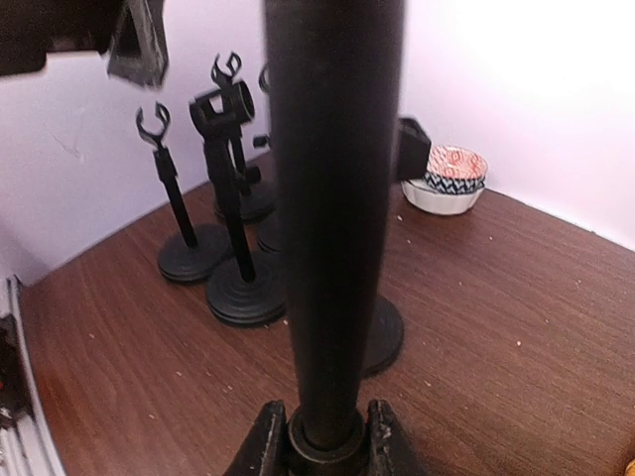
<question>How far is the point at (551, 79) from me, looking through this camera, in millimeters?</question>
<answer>about 400 millimeters</answer>
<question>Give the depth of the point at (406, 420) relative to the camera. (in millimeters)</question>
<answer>about 254 millimeters</answer>
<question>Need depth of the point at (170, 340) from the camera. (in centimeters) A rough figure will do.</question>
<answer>about 33 centimeters</answer>
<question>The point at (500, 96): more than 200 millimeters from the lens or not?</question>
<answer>yes</answer>
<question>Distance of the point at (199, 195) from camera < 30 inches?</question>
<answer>yes</answer>
